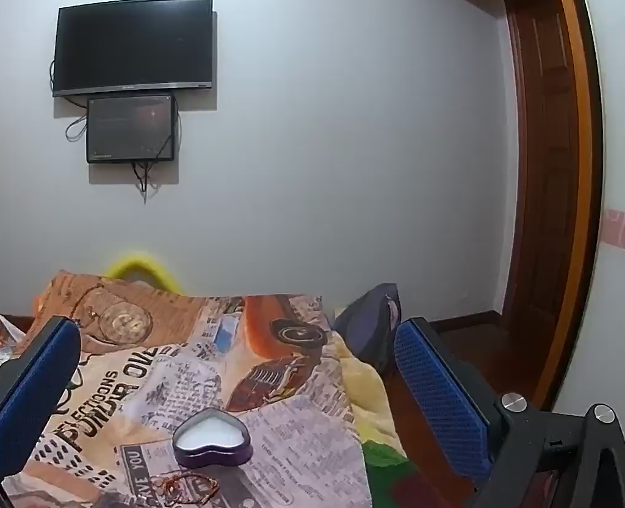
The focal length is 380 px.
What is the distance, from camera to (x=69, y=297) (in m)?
0.788

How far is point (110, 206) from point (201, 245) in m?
0.450

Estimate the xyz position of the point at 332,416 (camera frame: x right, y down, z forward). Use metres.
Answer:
(0.040, 0.251, 0.548)

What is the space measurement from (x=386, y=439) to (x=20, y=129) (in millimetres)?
1813

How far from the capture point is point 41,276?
1443 mm

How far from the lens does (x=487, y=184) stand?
78.54 inches

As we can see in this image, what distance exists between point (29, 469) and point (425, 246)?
1.924 metres

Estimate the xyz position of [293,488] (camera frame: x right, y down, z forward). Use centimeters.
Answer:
(-0.7, 27.2, 37.8)

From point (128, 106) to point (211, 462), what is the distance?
141.5 centimetres

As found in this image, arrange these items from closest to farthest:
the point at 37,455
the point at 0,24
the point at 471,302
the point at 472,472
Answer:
the point at 472,472 → the point at 37,455 → the point at 0,24 → the point at 471,302

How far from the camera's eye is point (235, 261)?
168.6 cm

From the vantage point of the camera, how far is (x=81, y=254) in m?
1.481

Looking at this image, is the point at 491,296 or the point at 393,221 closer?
the point at 393,221

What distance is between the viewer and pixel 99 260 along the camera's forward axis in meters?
1.512

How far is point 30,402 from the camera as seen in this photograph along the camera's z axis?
2.82 inches

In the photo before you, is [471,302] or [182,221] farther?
[471,302]

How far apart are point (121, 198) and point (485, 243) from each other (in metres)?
1.967

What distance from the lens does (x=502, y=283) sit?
7.043ft

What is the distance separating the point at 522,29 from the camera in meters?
1.654

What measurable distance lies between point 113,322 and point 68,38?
129.8 cm

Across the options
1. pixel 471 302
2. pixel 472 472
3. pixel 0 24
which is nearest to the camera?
pixel 472 472

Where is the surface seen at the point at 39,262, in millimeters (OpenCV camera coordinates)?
(-1252, 67, 1426)

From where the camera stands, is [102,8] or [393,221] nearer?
[102,8]
